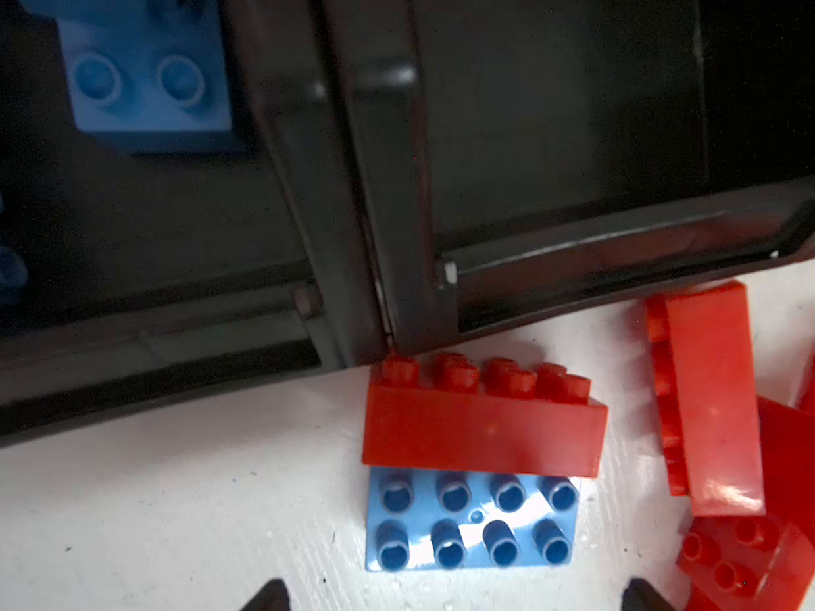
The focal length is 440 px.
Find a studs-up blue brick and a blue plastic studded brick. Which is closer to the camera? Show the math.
Studs-up blue brick: at (139, 25), depth ≈ 9.2 cm
Blue plastic studded brick: at (446, 519), depth ≈ 12.7 cm
Compare the depths: 9.2 < 12.7
Closer to the camera: studs-up blue brick
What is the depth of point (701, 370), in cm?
12.5
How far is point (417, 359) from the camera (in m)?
0.12
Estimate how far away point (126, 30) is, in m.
0.09
